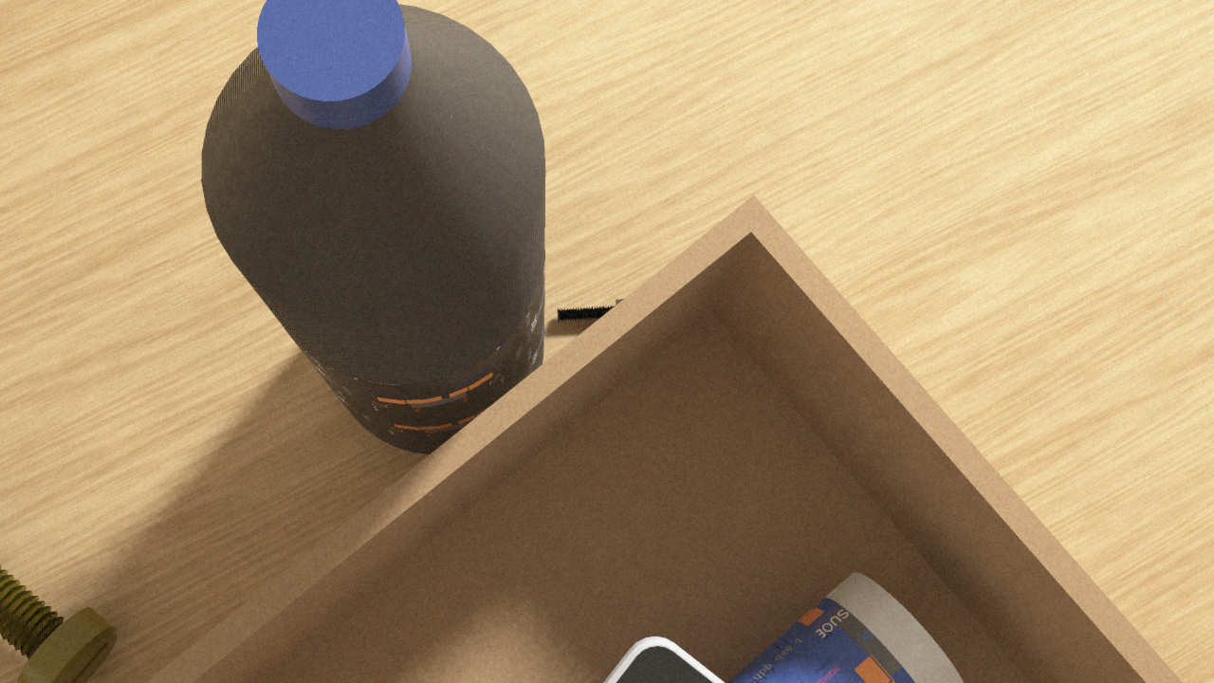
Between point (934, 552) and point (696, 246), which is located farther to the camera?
point (934, 552)

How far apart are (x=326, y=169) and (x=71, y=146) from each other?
33.4cm

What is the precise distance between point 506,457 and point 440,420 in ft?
0.114

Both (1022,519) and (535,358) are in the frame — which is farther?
(535,358)

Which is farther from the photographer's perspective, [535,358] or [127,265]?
[127,265]

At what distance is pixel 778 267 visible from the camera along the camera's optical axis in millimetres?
492

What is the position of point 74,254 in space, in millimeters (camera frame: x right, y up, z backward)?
(-221, 36, -600)

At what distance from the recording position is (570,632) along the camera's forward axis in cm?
57.4

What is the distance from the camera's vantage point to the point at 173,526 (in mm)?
579

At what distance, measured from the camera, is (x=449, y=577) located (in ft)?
1.890

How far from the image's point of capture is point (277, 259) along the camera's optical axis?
1.152 ft

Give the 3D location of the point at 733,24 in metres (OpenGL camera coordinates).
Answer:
(0.056, 0.139, -0.635)

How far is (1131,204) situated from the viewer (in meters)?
0.626

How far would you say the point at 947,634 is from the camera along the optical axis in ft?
1.903

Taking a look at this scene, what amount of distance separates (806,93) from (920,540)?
0.199 metres

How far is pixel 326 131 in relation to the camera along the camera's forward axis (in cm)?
30.9

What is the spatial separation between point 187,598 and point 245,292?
126 mm

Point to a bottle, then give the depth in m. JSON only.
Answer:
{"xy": [386, 208], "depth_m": 0.332}
